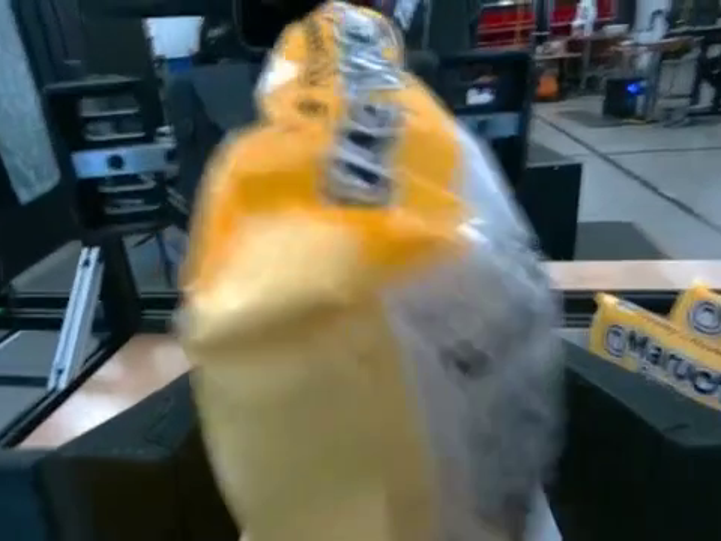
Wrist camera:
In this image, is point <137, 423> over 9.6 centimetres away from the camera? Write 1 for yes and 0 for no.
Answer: 0
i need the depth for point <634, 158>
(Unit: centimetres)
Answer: 430.3 centimetres.
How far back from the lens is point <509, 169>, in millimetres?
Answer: 218 millimetres.
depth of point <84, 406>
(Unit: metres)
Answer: 0.442 metres.
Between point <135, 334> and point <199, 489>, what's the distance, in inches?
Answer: 21.8 inches.
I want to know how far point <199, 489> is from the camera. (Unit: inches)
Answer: 2.5 inches.
